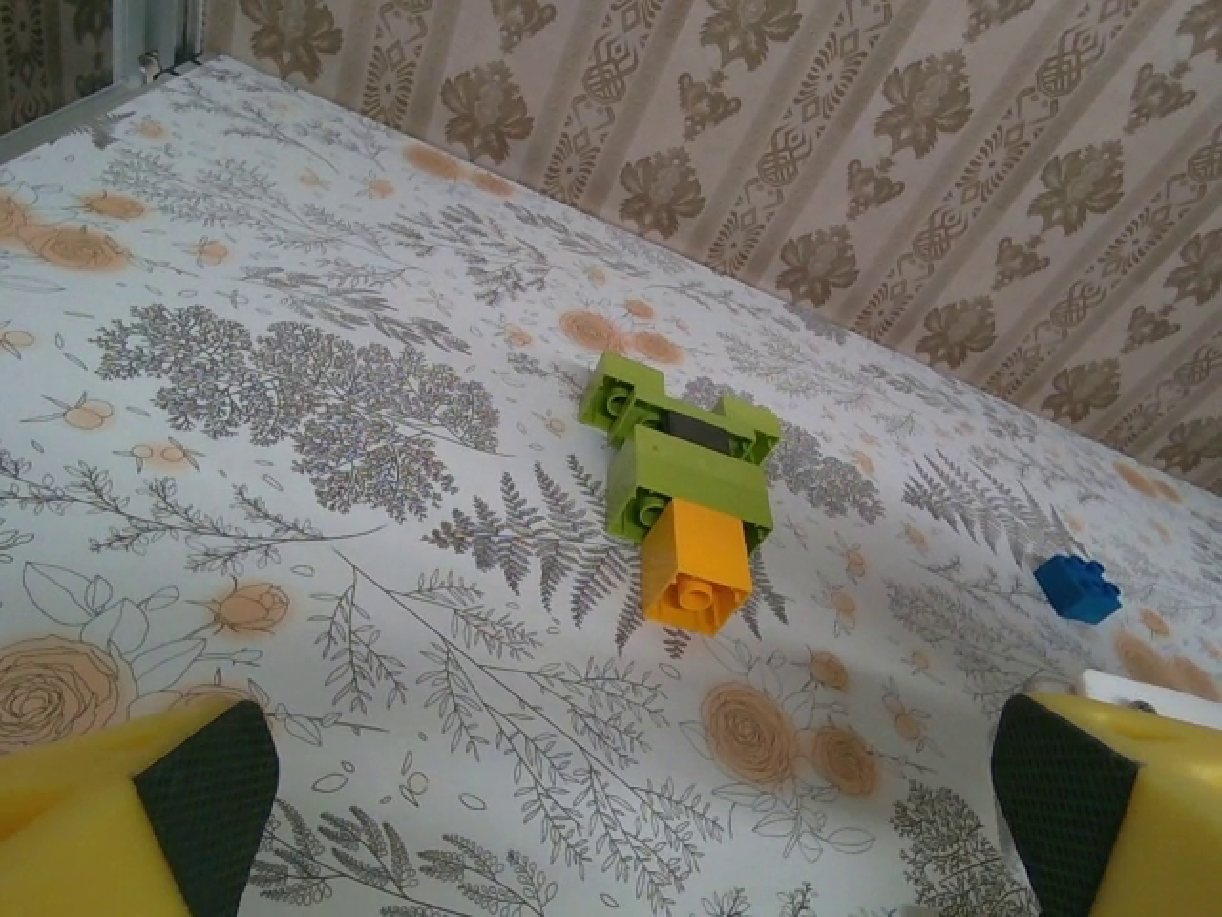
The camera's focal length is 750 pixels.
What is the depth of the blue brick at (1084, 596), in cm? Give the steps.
True size ≈ 4.3 cm
Endpoints: (1056, 556), (1101, 620)
Size in pixels = √((1101 - 1056)² + (620 - 556)²) = 78 px
Depth = focal length × true size / size in pixels = 750 × 4.3 / 78 = 41.3 cm
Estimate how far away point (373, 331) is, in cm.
34.4
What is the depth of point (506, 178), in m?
0.57
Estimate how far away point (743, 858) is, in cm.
23.5
